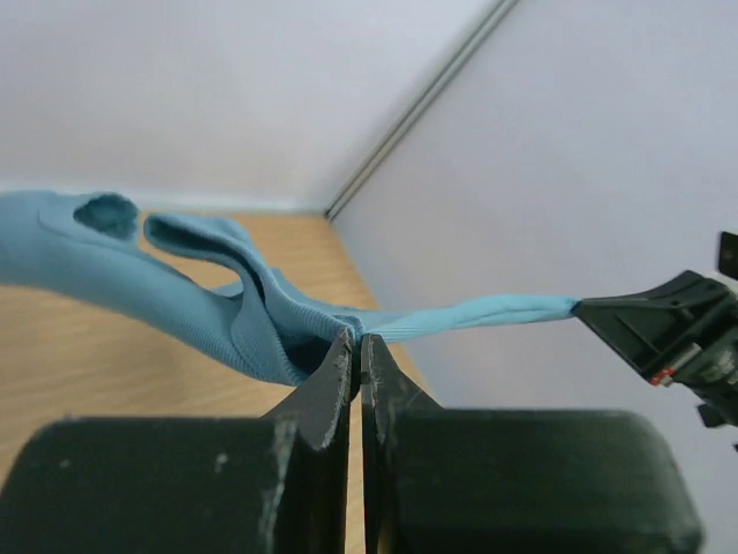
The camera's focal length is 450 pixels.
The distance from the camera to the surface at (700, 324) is 37.6 cm.
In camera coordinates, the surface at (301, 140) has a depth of 90.8 cm.
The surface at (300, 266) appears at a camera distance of 96.2 cm.
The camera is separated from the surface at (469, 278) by 94.5 cm.
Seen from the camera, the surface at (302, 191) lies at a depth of 105.4 cm.
